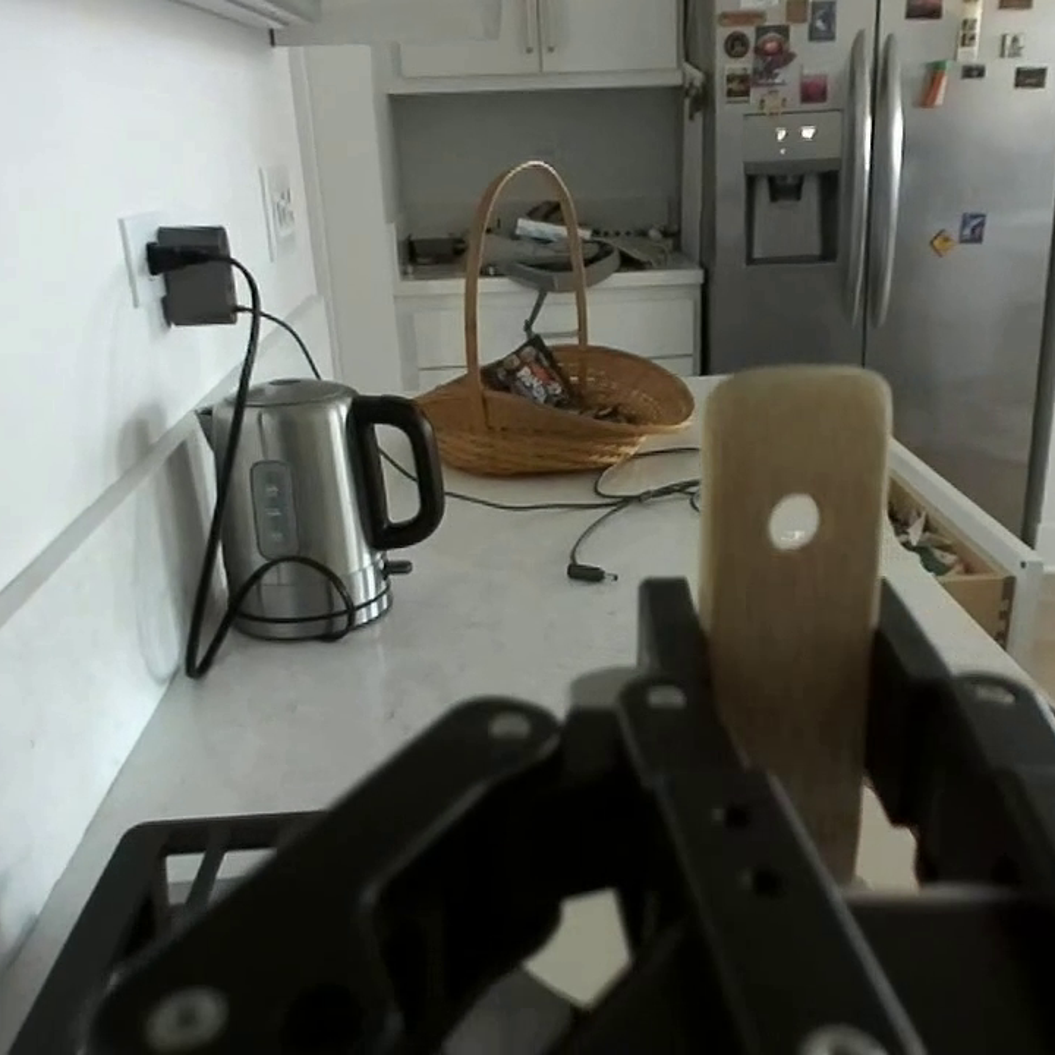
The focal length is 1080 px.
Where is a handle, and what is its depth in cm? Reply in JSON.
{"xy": [793, 588], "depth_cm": 14.3}
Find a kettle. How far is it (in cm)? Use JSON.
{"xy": [302, 507], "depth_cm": 83.1}
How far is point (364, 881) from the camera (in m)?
0.10
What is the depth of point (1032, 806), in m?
0.10
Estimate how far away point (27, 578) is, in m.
0.61
